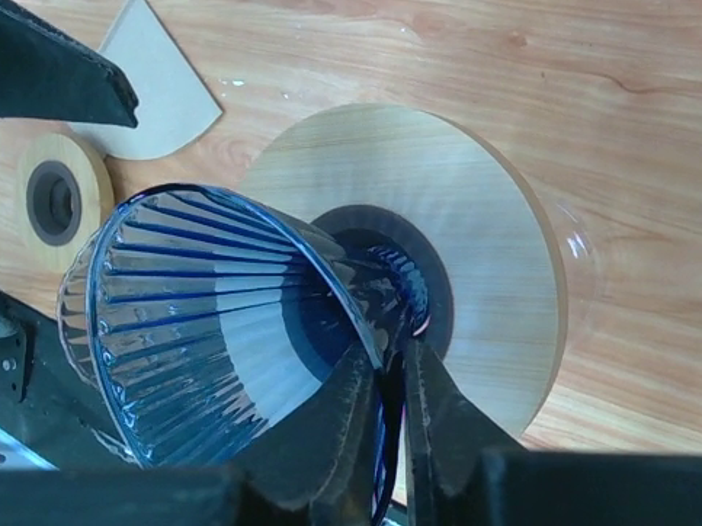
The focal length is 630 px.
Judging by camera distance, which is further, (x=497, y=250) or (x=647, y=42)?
(x=647, y=42)

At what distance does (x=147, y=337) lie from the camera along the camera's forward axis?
0.173 meters

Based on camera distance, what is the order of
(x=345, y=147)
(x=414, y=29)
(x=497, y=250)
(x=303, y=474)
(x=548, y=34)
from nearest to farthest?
(x=303, y=474), (x=497, y=250), (x=345, y=147), (x=548, y=34), (x=414, y=29)

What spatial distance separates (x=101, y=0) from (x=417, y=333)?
1.293 ft

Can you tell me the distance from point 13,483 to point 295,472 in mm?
42

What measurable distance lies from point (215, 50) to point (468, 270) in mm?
293

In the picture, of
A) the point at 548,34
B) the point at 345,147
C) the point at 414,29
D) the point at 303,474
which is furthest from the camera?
the point at 414,29

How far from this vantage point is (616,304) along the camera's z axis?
28.7cm

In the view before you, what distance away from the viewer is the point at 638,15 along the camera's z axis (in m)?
0.272

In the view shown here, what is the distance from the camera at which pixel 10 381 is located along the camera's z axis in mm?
539

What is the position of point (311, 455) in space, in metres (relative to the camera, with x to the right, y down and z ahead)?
(-0.005, 0.025, 0.080)

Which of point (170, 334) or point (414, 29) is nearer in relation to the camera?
point (170, 334)

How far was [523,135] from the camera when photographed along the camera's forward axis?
0.304 metres

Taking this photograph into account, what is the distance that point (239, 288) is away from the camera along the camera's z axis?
0.181 metres

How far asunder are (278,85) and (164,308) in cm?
23.8

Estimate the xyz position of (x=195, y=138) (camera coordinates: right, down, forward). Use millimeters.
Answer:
(-100, -81, 415)

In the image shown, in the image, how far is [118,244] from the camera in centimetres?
16.0

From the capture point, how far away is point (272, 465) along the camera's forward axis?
76 millimetres

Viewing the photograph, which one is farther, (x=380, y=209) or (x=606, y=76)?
(x=606, y=76)

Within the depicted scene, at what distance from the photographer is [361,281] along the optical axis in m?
0.149

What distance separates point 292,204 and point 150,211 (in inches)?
2.11

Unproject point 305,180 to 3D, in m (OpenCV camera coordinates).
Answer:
(-0.014, -0.025, 0.196)
